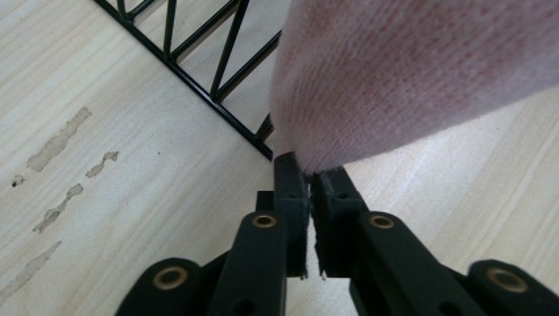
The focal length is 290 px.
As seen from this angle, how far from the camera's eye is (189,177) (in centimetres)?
14.7

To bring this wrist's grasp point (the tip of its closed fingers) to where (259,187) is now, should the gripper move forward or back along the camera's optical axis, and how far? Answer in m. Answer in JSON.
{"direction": "forward", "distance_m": 0.037}

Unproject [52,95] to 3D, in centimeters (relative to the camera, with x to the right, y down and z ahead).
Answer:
(-11.8, -3.3, 14.7)

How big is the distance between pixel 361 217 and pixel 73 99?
6.10 inches

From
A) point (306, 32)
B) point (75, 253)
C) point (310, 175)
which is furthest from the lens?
point (75, 253)

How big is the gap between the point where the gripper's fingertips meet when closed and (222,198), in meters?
0.05

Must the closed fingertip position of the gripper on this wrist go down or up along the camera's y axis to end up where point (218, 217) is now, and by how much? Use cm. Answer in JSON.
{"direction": "down", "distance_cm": 2.3}

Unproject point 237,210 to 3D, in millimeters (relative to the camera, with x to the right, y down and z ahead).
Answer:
(-22, 27, 148)

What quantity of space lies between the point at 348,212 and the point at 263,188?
0.08 metres

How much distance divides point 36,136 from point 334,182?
0.15 meters

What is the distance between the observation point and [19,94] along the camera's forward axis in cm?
14.5

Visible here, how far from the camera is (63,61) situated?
0.491ft

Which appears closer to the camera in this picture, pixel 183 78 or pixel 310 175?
pixel 310 175

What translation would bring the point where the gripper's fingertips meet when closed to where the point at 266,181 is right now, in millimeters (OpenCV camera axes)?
(-16, 5, 37)

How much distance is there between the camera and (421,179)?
0.16 m

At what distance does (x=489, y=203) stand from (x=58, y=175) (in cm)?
23.1

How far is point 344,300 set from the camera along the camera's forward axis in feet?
0.48

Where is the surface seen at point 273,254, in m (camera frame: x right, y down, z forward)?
(-0.001, 0.020, 0.060)

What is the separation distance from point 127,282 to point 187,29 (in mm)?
136

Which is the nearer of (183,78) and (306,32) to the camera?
(306,32)

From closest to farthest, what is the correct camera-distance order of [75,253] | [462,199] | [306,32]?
[306,32], [75,253], [462,199]

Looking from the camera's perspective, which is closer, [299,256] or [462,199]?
[299,256]

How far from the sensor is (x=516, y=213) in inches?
6.39

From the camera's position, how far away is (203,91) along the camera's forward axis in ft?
0.50

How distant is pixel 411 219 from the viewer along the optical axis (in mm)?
156

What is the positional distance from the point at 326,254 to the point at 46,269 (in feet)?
0.45

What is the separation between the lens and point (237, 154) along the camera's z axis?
15.1cm
